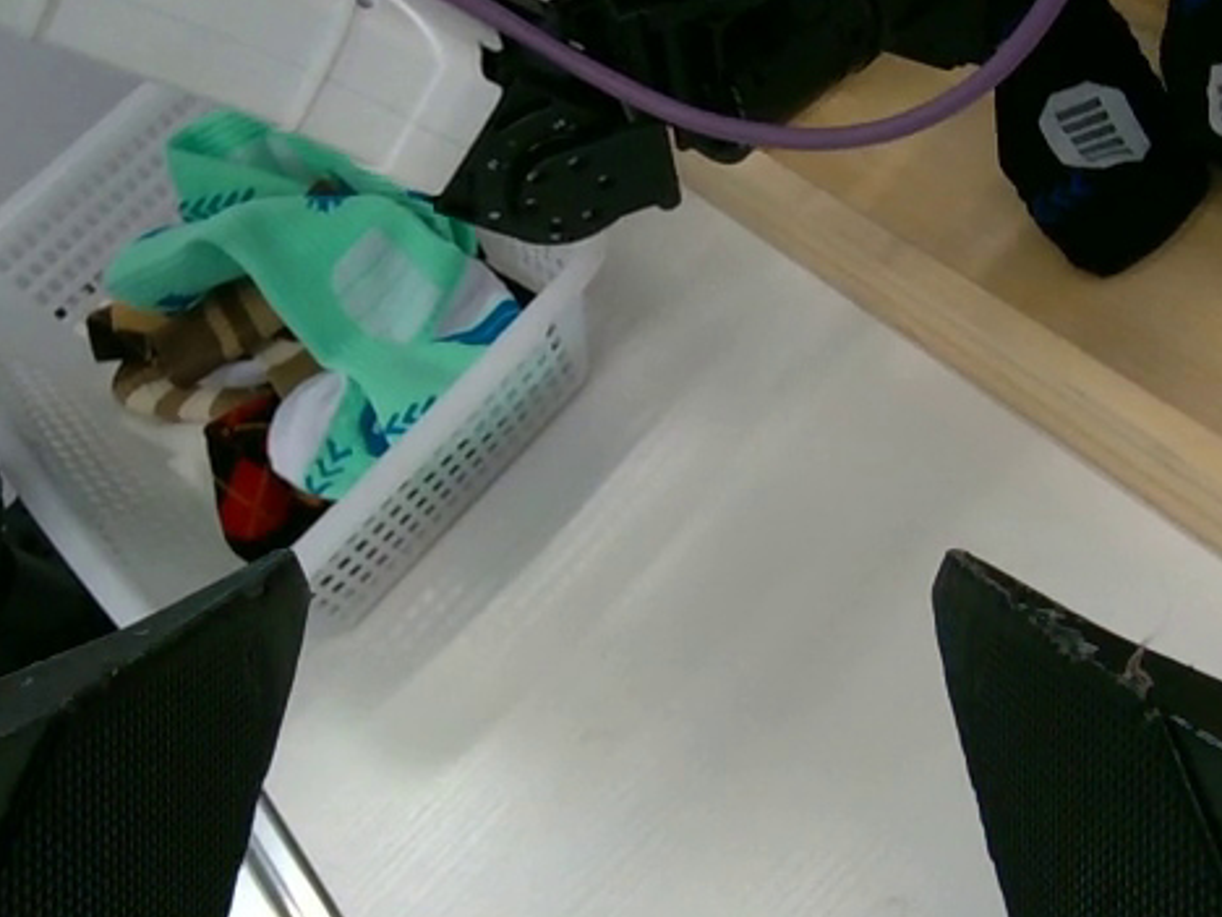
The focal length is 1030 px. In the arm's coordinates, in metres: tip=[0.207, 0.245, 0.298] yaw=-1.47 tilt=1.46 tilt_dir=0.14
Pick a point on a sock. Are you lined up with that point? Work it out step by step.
Sock: pixel (1092, 152)
Spot straight below the gripper: (833, 894)
Error right in the image: about 0.151 m
Error up in the image: about 0.288 m
Image right, in the arm's axes = (cos(yaw), sin(yaw)) = (cos(-1.47), sin(-1.47)) = (0.101, -0.995)
Image up, in the arm's axes = (-sin(yaw), cos(yaw)) = (0.995, 0.101)
Move = error right * image right + error up * image up = 0.151 * (0.101, -0.995) + 0.288 * (0.995, 0.101) = (0.302, -0.121) m
New position = tip + move = (0.207, 0.245) + (0.302, -0.121) = (0.509, 0.124) m
Length of the move = sqrt(0.302^2 + (-0.121)^2) = 0.325 m
Lined up (within 0.02 m)? 0.325 >= 0.02, so no
